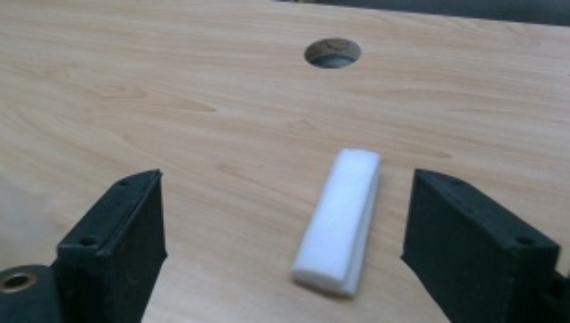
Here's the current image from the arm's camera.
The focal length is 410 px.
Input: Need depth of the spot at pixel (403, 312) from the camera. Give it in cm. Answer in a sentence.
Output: Relative to the camera, the spot at pixel (403, 312) sits at a depth of 20.1 cm.
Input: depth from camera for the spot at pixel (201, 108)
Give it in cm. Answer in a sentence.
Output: In camera coordinates, the spot at pixel (201, 108) has a depth of 32.6 cm.
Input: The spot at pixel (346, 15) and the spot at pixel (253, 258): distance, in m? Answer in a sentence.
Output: In the real scene, the spot at pixel (346, 15) and the spot at pixel (253, 258) are separated by 0.277 m, point to point.
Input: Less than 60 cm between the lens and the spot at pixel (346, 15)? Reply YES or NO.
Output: YES.
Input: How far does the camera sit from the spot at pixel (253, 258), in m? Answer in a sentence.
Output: In camera coordinates, the spot at pixel (253, 258) has a depth of 0.227 m.
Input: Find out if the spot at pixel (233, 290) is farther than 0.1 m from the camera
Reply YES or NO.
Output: YES.
